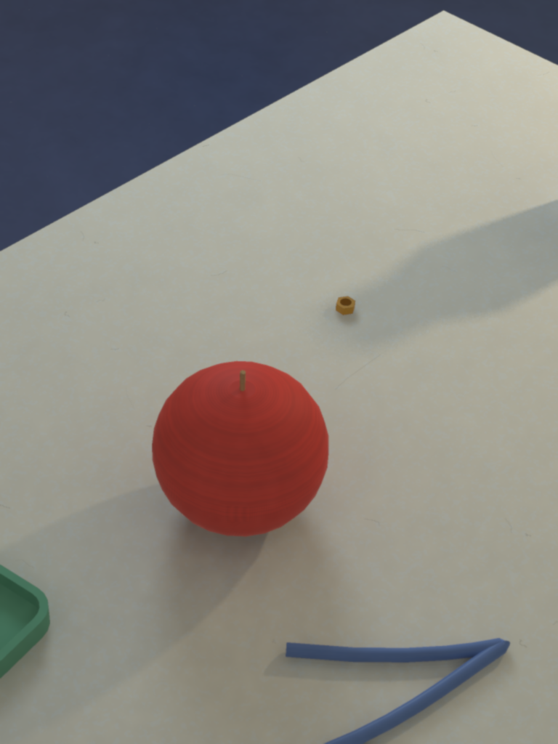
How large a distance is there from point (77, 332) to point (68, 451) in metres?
0.09

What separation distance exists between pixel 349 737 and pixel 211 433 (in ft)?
0.46

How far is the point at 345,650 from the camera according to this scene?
637mm

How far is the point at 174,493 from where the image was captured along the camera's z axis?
2.163 feet

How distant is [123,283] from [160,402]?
9.6 cm

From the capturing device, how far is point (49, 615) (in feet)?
2.12

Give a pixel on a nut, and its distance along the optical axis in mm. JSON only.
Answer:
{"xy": [346, 308], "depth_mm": 804}

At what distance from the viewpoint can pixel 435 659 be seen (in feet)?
2.10

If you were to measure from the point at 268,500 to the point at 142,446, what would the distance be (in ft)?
0.34

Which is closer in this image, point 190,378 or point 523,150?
point 190,378

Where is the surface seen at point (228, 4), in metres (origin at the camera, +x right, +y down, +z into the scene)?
(-0.078, -0.566, 2.292)

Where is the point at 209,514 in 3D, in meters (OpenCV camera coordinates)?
(-0.031, 0.062, 0.653)

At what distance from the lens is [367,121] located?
0.95 metres

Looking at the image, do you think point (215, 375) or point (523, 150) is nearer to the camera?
point (215, 375)

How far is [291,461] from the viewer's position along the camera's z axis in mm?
647

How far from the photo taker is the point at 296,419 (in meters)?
0.65

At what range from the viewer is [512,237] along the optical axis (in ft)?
2.83
